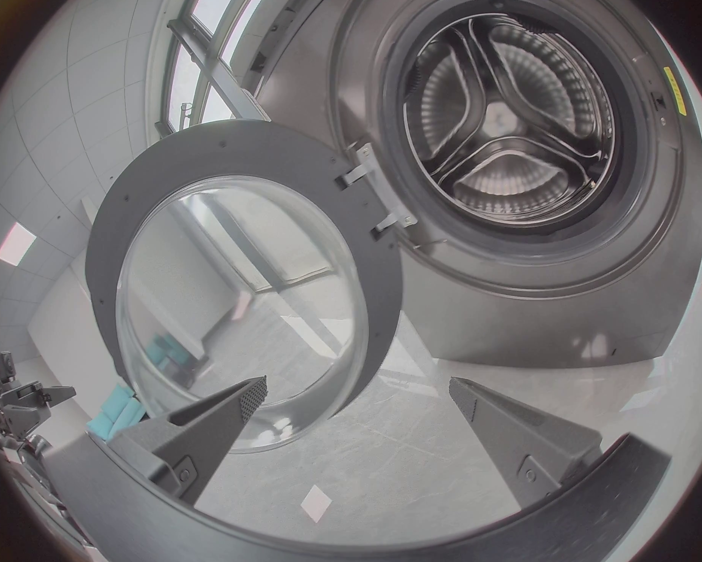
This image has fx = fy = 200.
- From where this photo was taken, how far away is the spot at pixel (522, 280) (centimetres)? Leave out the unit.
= 22.6
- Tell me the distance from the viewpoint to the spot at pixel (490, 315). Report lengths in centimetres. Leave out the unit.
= 29.9
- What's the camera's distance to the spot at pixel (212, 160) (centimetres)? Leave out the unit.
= 17.6
